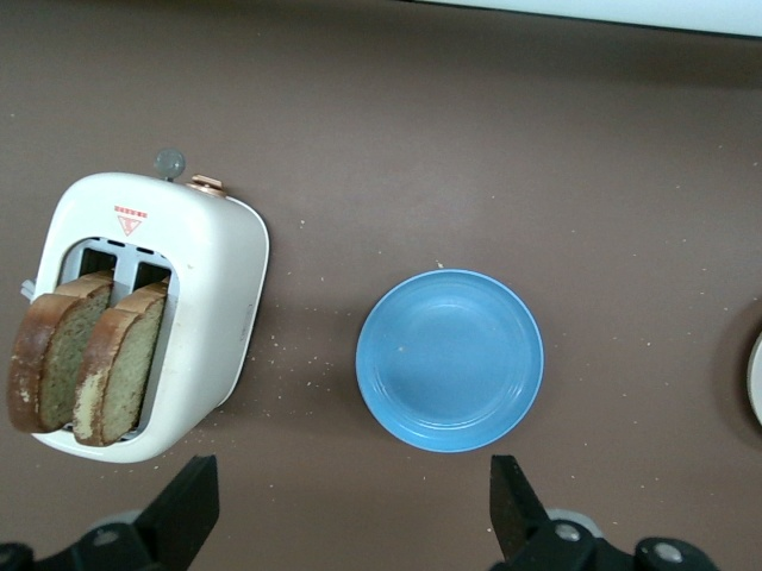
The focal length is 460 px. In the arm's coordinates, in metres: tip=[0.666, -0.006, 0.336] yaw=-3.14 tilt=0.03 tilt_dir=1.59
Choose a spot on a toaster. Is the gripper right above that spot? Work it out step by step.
Toaster: pixel (149, 228)
Going straight down, the gripper lands at: (375, 314)
Offset right in the picture ≈ -0.159 m
Offset up in the picture ≈ 0.089 m
Picture right, in the arm's axes = (cos(yaw), sin(yaw)) = (cos(-3.14), sin(-3.14)) = (-1.000, -0.002)
Picture up, in the arm's axes = (-sin(yaw), cos(yaw)) = (0.002, -1.000)
Move = offset right * picture right + offset up * picture up = -0.159 * (-1.000, -0.002) + 0.089 * (0.002, -1.000) = (0.159, -0.089) m
New position = tip + move = (0.666, -0.006) + (0.159, -0.089) = (0.825, -0.095) m
Distance to move = sqrt(0.159^2 + (-0.089)^2) = 0.182 m
Lined up (within 0.02 m)? 0.182 >= 0.02, so no
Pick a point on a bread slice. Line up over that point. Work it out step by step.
Bread slice: pixel (60, 320)
Going straight down, the gripper lands at: (375, 314)
Offset right in the picture ≈ -0.193 m
Offset up in the picture ≈ 0.032 m
Picture right, in the arm's axes = (cos(yaw), sin(yaw)) = (cos(-3.14), sin(-3.14)) = (-1.000, -0.002)
Picture up, in the arm's axes = (-sin(yaw), cos(yaw)) = (0.002, -1.000)
Move = offset right * picture right + offset up * picture up = -0.193 * (-1.000, -0.002) + 0.032 * (0.002, -1.000) = (0.193, -0.032) m
New position = tip + move = (0.666, -0.006) + (0.193, -0.032) = (0.859, -0.038) m
Distance to move = sqrt(0.193^2 + (-0.032)^2) = 0.196 m
Lined up before moving (within 0.02 m)? 0.196 >= 0.02, so no
